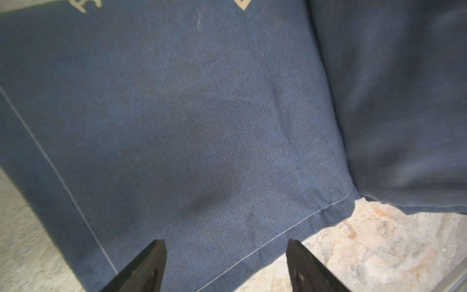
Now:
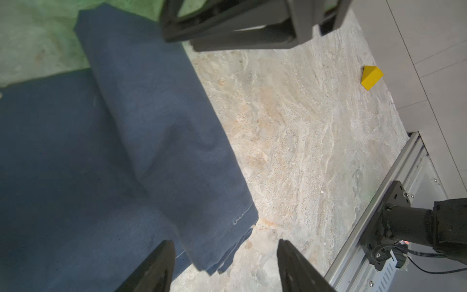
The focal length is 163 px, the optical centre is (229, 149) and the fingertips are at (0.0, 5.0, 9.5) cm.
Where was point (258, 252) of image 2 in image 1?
[362, 246]
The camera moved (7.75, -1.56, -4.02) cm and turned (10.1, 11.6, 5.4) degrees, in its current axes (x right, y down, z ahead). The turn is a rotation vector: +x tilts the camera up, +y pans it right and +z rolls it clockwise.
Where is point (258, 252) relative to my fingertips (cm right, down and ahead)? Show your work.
In image 1: (362, 246)
Lens distortion: small
With the camera's turn undone = (362, 246) rotated by (-10.1, -11.6, -5.4) degrees = (334, 260)
Disparity in x = 334 - 258 = 76 px
Pixels from centre = 334 - 229 = 105 px
Depth = (focal length · move right - pixels from centre · move ahead) / disparity = (163 · 7.75 - 105 · (-4.02)) / 76 = (1263.25 - (-422.1)) / 76 = 1685.35 / 76 = 22.2 cm
Right of the camera ≈ 4.0 cm
Down from the camera ≈ 13.2 cm
From the fingertips = (right, down, depth) - fingertips = (4.0, 13.2, 22.2) - (0.0, 5.0, 9.5) = (4.0, 8.2, 12.7) cm
Is that point where the fingertips would close? no
